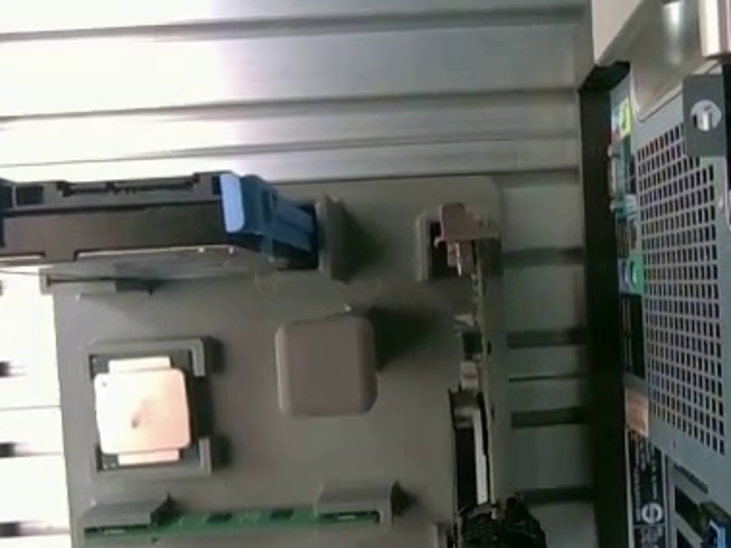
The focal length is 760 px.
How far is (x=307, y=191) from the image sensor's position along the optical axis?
37.8cm

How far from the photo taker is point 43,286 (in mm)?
344

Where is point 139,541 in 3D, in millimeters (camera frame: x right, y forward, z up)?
(-102, 355, -122)

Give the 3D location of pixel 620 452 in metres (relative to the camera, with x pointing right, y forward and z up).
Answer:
(0.122, 0.349, -0.086)

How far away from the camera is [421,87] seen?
0.38m

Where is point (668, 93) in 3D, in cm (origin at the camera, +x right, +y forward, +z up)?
(10.9, 26.6, 6.5)

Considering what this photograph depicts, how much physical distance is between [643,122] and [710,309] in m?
0.10

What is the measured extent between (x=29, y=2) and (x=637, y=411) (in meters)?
0.35

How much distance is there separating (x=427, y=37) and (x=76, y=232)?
8.35 inches

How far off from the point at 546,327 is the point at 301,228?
13.6 cm

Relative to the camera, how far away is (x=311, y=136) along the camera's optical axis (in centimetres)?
38.2

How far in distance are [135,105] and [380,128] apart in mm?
120

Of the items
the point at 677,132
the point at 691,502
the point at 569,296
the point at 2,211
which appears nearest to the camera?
the point at 2,211

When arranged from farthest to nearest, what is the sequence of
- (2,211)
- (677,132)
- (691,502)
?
(691,502)
(677,132)
(2,211)

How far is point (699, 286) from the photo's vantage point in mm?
242

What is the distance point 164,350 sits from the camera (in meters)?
0.37

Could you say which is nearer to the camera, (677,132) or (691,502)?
(677,132)

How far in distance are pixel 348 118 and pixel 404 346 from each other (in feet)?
0.38

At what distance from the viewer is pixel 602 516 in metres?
0.35

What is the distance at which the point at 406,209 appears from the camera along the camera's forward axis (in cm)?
37.3

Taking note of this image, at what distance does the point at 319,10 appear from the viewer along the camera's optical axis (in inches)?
15.03

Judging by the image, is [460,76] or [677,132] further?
[460,76]

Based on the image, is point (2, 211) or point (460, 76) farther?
point (460, 76)
